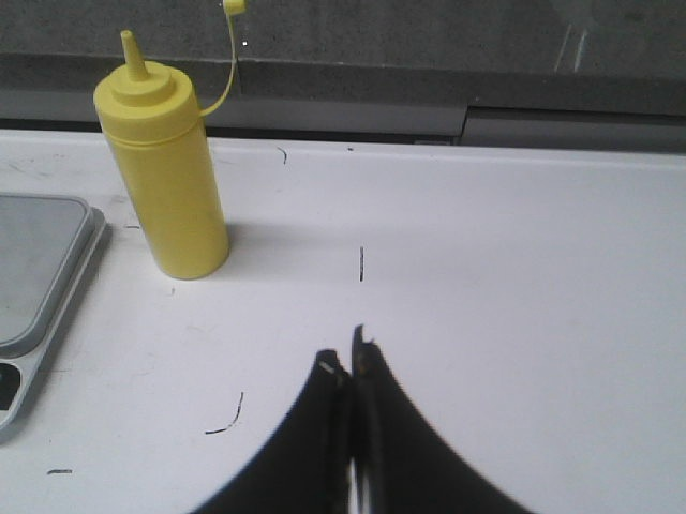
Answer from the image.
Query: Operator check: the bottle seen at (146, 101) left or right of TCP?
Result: left
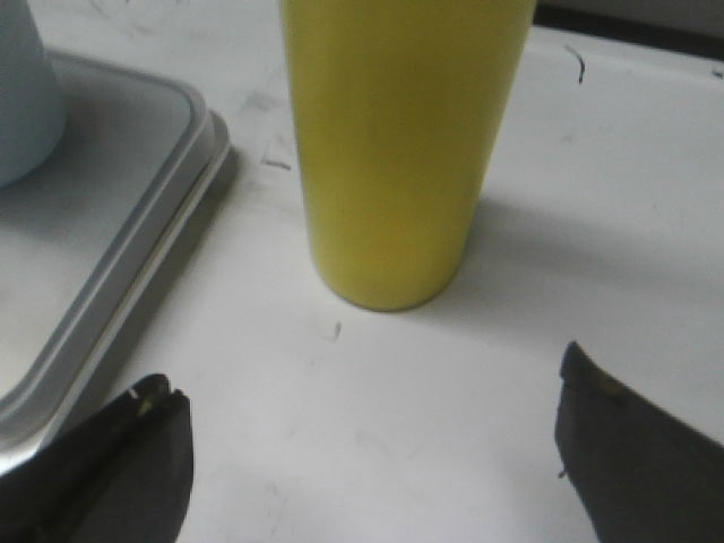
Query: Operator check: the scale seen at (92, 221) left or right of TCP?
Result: left
